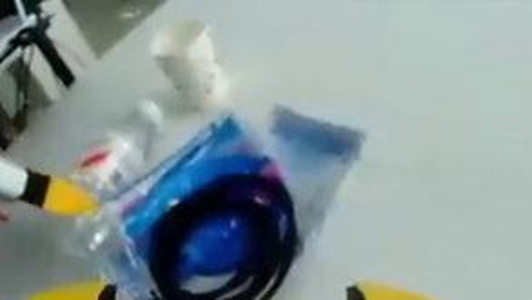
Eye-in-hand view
Operator: Hey, how wide's the paper cup? (Unit: metres) Roughly is fine. Digits only.
Robot: 0.05
Operator: Work out how long the paper cup is. (Unit: metres) Roughly is fine. Digits only.
Robot: 0.10
